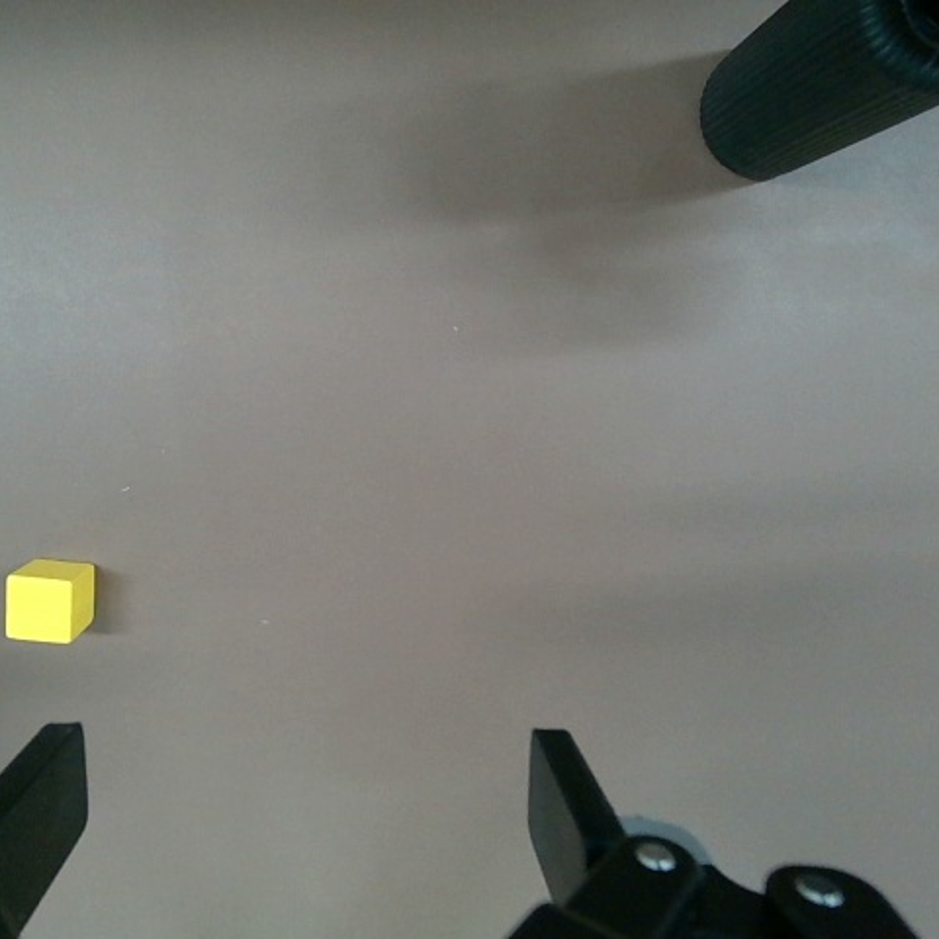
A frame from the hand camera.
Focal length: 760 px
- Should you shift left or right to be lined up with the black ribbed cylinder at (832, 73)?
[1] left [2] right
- [2] right
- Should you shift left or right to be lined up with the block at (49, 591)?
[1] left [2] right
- [1] left
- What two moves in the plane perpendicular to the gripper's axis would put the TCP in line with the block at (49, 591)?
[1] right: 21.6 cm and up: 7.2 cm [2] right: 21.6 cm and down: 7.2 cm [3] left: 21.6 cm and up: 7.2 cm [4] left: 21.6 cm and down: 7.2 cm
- [4] left: 21.6 cm and down: 7.2 cm
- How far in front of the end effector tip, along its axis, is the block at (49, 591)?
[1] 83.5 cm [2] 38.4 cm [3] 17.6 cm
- [2] 38.4 cm
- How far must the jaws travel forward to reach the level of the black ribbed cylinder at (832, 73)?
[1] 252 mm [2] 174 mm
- [1] 252 mm
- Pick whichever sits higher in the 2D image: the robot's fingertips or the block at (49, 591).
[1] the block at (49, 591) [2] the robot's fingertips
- [1] the block at (49, 591)
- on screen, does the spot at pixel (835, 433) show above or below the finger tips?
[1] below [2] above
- [2] above
